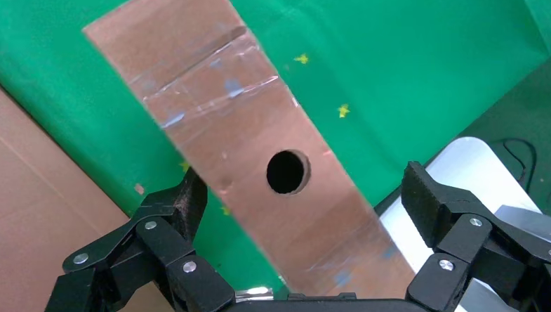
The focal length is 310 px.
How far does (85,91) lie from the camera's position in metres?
0.313

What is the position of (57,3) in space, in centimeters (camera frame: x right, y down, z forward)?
(-20.8, -14.6, 29.5)

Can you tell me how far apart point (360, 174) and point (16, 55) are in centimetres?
38.8

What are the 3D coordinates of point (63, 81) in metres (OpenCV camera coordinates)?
(-0.211, -0.074, 0.307)

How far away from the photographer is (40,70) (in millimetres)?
302

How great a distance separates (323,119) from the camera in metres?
0.371

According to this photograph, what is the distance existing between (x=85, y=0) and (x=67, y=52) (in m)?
0.053

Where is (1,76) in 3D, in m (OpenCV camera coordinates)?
(-0.261, -0.075, 0.297)

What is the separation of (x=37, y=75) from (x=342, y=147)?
1.091 feet

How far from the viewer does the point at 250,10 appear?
1.101ft

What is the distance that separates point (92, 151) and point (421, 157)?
15.66 inches

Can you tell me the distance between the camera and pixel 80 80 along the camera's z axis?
0.310 metres

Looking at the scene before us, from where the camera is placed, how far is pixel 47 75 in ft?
0.996

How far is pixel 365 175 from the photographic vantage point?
39.5 centimetres

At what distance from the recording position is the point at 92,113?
1.041 ft

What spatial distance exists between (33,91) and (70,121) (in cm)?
4.2

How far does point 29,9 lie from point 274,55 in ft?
0.781

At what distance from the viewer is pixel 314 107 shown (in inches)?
14.43
